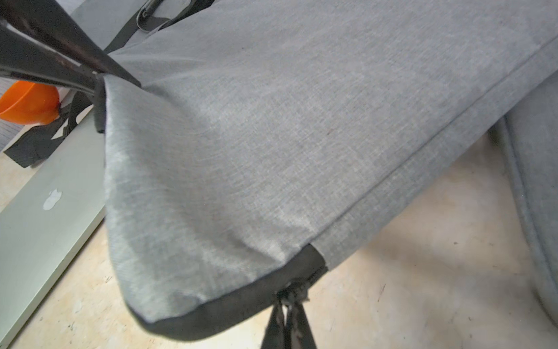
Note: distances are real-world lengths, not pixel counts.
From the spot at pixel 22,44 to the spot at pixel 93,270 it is 22.1 cm.
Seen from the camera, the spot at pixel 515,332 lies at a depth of 11.5 cm.
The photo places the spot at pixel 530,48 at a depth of 11.6 cm.
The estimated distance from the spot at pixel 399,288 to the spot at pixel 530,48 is 14.6 cm.
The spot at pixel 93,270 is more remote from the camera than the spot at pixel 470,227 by 11.3 cm.
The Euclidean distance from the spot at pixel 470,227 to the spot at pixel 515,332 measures 5.3 cm.
